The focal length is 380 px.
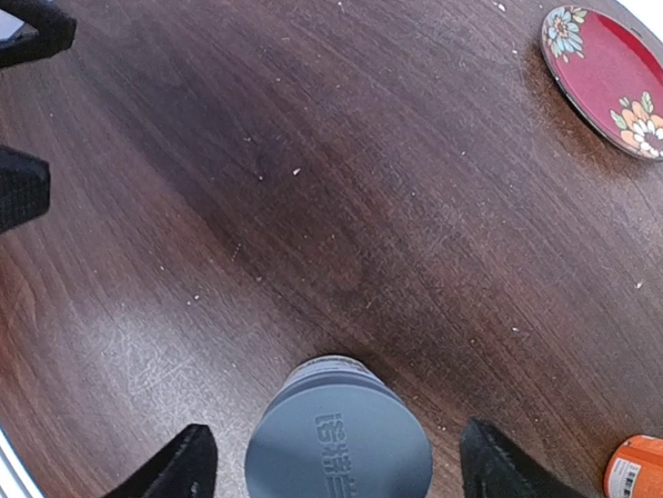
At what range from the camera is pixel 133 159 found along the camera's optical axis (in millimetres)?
225

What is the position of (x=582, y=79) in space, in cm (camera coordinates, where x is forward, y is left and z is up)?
(23.5, -20.2, 13.5)

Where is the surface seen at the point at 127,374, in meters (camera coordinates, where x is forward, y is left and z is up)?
(0.195, 0.122, -0.075)

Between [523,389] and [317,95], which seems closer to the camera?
[523,389]

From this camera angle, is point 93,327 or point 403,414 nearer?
point 403,414

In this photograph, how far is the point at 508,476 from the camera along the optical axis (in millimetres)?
64

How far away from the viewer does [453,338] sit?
0.20 meters

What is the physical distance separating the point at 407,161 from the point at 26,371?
29.5 cm

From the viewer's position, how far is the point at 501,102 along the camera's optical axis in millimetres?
235

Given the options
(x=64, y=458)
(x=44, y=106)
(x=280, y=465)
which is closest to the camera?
(x=280, y=465)

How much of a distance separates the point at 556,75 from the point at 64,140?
1.214 feet

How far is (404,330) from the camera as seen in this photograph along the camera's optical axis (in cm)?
20.2

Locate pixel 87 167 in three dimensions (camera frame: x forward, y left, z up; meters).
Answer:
(0.224, 0.173, 0.057)

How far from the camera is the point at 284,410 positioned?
0.300ft

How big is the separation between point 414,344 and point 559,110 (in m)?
0.20

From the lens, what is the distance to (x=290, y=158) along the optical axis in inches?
8.81

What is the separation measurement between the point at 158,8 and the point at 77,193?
0.579ft

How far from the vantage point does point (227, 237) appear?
0.21 m

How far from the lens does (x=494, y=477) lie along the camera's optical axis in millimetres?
64

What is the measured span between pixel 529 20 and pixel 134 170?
339 millimetres

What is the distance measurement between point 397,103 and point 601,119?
6.45 inches

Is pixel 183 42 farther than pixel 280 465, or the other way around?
pixel 183 42

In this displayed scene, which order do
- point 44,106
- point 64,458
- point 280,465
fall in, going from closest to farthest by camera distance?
point 280,465
point 64,458
point 44,106
